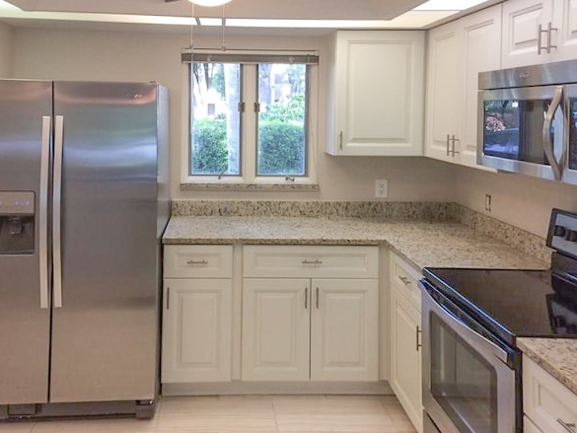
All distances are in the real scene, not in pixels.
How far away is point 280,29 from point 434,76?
91 centimetres

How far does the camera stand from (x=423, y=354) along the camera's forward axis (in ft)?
8.89

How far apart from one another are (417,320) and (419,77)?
1.49 meters

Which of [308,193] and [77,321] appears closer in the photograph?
[77,321]

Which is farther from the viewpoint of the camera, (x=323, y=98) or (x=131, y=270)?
(x=323, y=98)

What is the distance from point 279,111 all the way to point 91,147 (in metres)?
1.37

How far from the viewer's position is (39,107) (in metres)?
3.07

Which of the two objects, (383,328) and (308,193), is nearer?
(383,328)

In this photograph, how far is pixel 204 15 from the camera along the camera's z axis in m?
3.38

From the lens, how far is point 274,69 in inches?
160

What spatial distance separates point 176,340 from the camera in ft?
11.2

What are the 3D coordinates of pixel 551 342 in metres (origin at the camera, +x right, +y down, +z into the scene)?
(0.71, 0.34, 1.81)

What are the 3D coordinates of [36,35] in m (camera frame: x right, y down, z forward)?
(-1.47, -1.06, 3.86)

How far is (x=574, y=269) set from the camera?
8.30ft

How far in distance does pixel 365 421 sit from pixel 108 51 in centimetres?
253

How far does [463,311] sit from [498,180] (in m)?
1.46

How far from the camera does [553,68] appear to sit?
2.15 m

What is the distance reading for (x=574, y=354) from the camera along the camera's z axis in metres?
1.72

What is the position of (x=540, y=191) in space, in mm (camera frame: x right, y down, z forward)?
(1136, -111, 3012)

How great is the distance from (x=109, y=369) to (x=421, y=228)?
1849 millimetres

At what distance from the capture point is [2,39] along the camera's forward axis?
3.69 metres
